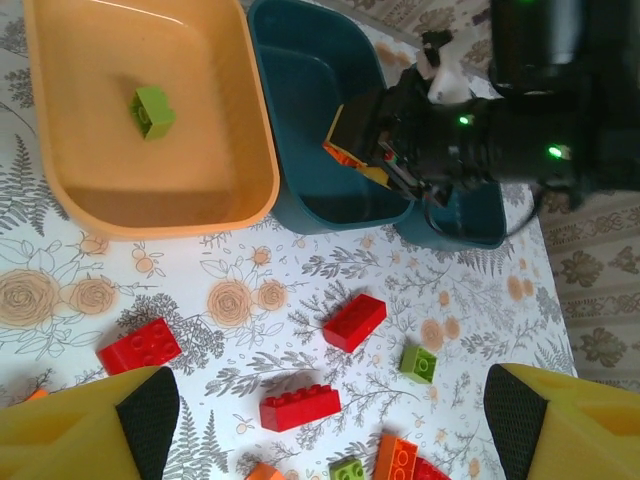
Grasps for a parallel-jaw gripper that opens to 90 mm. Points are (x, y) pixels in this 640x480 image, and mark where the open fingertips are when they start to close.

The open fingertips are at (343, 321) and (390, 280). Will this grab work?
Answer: No

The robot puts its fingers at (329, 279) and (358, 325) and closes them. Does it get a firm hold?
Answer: No

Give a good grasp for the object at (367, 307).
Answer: [[333, 301], [361, 348]]

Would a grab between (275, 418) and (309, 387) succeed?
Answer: No

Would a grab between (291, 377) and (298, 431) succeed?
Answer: Yes

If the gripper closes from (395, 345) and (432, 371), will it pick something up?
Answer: Yes

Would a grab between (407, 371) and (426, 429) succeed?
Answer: No

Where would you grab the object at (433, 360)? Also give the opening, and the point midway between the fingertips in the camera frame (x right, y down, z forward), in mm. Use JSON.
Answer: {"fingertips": [[403, 337], [423, 393]], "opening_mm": 67, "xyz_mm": [101, 140, 438]}

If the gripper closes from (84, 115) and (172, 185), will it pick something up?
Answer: No

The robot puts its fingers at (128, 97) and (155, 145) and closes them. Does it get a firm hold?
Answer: Yes

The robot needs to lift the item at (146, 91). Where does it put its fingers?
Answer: [[102, 87], [189, 152]]

